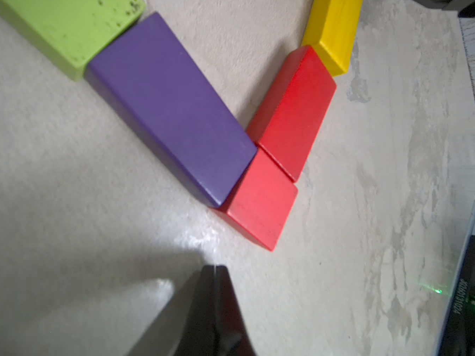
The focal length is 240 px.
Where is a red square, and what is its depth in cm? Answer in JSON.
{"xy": [260, 199], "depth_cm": 9.6}
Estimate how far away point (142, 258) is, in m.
0.084
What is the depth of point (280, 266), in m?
0.121
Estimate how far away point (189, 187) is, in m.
0.090
